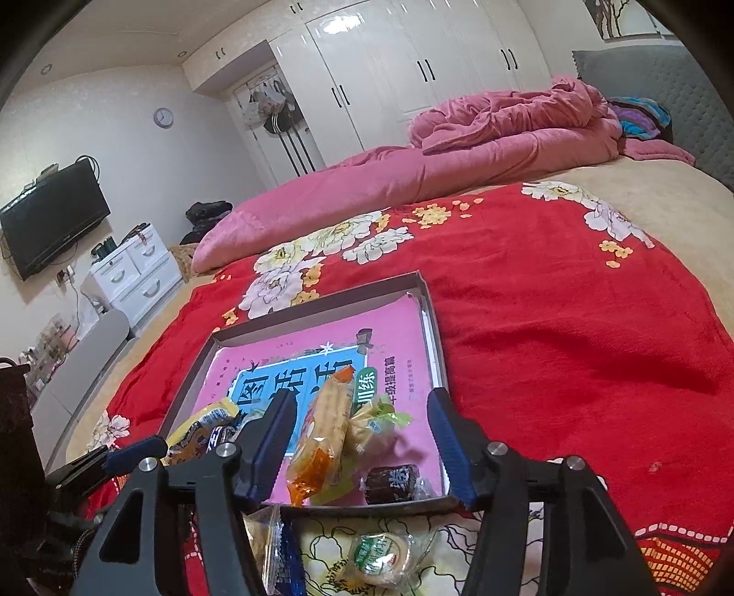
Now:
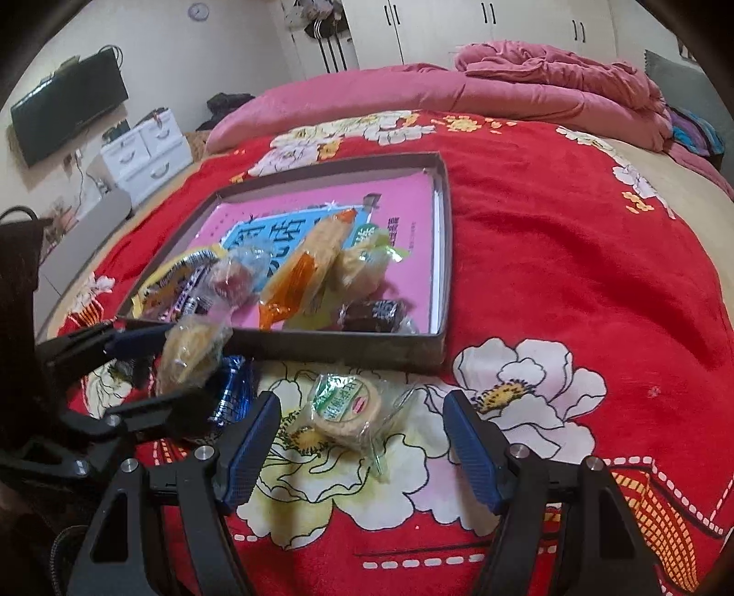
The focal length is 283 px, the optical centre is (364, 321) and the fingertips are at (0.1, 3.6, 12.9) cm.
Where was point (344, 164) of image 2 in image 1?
[330, 300]
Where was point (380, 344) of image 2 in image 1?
[401, 509]
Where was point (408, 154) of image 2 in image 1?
[389, 280]
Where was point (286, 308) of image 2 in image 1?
[313, 488]
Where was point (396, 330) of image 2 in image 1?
[412, 495]
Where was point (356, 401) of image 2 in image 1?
[389, 556]
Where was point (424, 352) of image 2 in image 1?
[440, 505]
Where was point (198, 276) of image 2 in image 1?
[217, 438]
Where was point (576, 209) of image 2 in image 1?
[563, 293]
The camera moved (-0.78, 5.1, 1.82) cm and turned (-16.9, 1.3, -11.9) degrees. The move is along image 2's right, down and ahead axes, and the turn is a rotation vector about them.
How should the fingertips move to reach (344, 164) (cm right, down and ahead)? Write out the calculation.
In image 1: (330, 300)
Lens distortion: too large to triangulate
Depth by eye: about 28.0 cm
Right of the camera: about -2.2 cm
Down from the camera: about -17.5 cm
From the fingertips = (right, down, depth) - fingertips = (-2.2, -17.5, 28.0) - (0.1, 3.6, 12.9) = (-2.3, -21.1, 15.1) cm
Between the fingers? no
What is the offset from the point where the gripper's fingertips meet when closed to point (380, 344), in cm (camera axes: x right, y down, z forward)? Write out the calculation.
In image 1: (401, 509)
Lens distortion: too large to triangulate
Depth by eye: about 13.5 cm
Right of the camera = (x - centre x) * depth / focal length = (380 - 364) * 13.5 / 283 = 0.8 cm
Down from the camera = (y - centre y) * depth / focal length = (344 - 321) * 13.5 / 283 = 1.1 cm
From the fingertips = (right, down, depth) - fingertips = (0.8, 1.1, 13.5) - (0.1, 3.6, 12.9) = (0.7, -2.5, 0.6) cm
Between the fingers? no
